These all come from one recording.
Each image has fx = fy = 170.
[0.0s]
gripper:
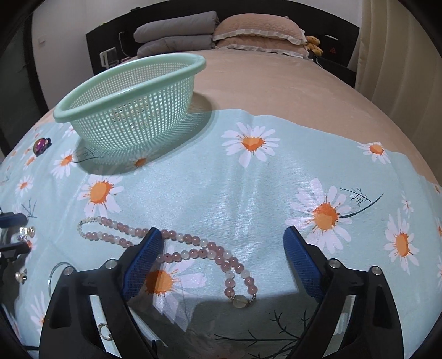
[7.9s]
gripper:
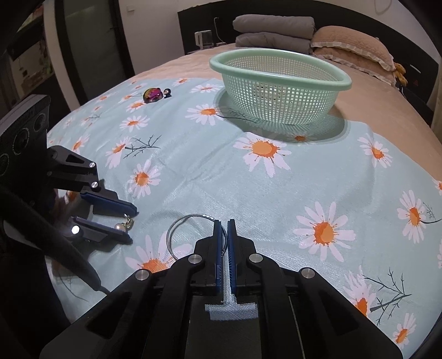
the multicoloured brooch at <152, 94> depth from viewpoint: 12.0 inches
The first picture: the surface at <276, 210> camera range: 4.7 inches
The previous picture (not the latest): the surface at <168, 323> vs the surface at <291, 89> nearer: the surface at <168, 323>
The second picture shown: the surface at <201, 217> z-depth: 5.0 inches
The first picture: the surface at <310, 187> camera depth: 5.1 inches
